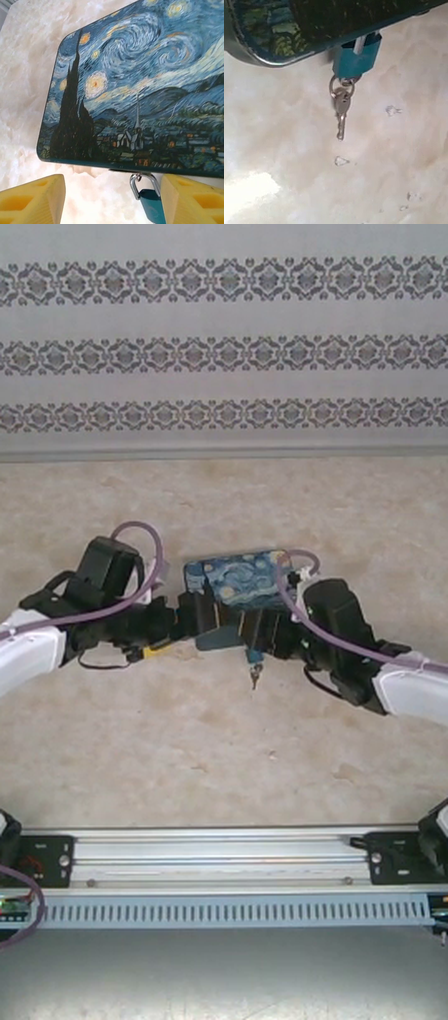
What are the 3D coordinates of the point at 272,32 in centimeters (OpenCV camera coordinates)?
(-1.9, -2.4, 12.0)

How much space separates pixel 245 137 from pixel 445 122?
0.173 m

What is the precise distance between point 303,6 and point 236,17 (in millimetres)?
23

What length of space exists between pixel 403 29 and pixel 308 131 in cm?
9.7

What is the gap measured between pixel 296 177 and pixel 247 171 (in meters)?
0.032

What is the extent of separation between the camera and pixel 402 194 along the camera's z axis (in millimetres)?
297

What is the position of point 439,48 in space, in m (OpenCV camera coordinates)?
(0.078, -0.048, 0.298)

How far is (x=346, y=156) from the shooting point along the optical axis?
25.4 centimetres

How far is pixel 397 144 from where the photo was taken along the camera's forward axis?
0.933 feet

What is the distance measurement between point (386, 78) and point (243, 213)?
12.0 cm

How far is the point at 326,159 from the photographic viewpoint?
244mm

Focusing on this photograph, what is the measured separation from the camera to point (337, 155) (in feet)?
0.819

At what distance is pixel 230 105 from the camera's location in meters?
0.198

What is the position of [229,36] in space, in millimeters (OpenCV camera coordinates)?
(-31, -22, 117)

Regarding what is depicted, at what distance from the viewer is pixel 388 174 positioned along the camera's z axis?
0.927ft

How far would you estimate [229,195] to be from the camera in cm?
20.7

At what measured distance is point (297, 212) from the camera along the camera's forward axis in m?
0.236

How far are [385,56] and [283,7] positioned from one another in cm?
14.9
